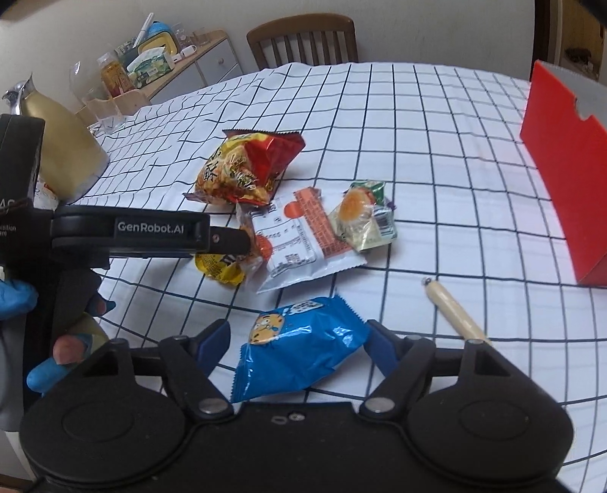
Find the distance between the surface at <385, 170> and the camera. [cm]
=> 25.9 cm
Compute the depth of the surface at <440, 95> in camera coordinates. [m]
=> 0.318 m
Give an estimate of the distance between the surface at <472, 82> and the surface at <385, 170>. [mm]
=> 292 mm
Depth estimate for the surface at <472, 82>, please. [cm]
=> 32.8 cm
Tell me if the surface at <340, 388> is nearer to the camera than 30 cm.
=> yes
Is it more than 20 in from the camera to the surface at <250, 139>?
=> no
